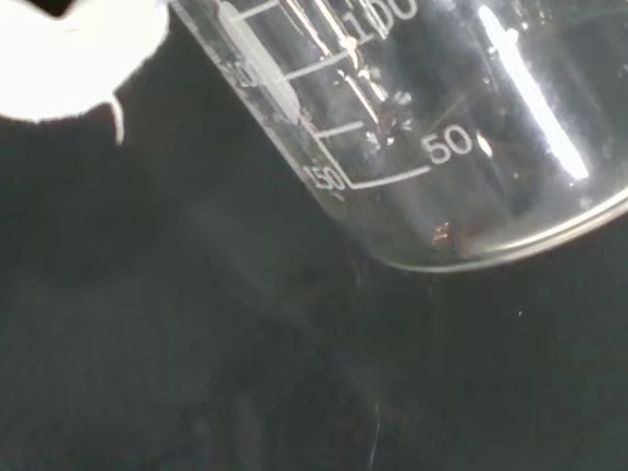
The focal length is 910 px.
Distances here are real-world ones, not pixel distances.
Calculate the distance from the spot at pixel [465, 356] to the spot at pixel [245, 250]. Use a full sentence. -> The actual distance between the spot at pixel [465, 356] and the spot at pixel [245, 250] is close to 113mm.
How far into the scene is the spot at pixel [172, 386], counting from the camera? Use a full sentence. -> The depth of the spot at pixel [172, 386] is 310mm.
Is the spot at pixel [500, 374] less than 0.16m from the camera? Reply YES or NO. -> NO
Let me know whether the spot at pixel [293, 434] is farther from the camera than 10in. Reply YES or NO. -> YES
